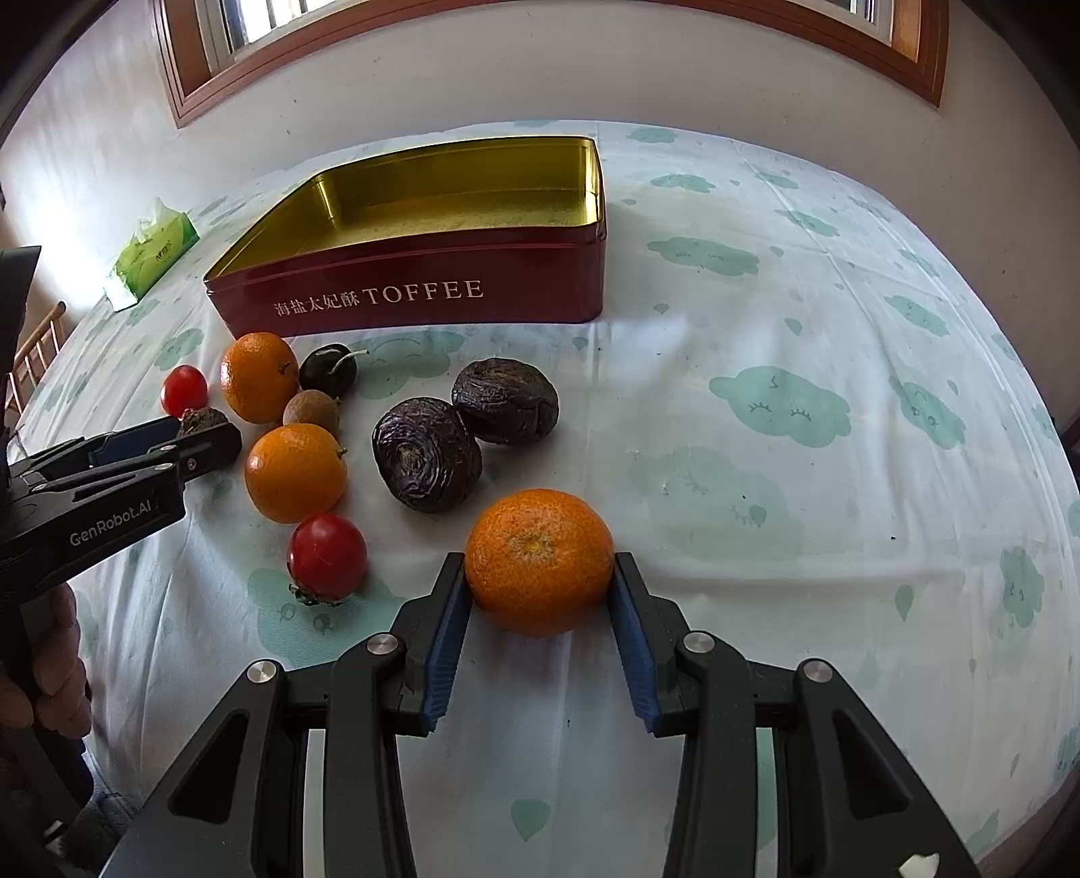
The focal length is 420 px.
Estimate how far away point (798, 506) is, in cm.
13.4
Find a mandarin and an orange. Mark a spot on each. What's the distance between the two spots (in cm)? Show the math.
Mandarin: at (256, 364), depth ≈ 14.5 cm
Orange: at (538, 550), depth ≈ 10.1 cm
Offset across the image ≈ 13.6 cm
Depth offset = 14.5 − 10.1 = 4.4 cm
Total distance = √(offset across the image² + depth offset²) = √(13.6² + 4.4²) = 14.3 cm
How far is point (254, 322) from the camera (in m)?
0.19
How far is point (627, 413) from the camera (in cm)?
15.9
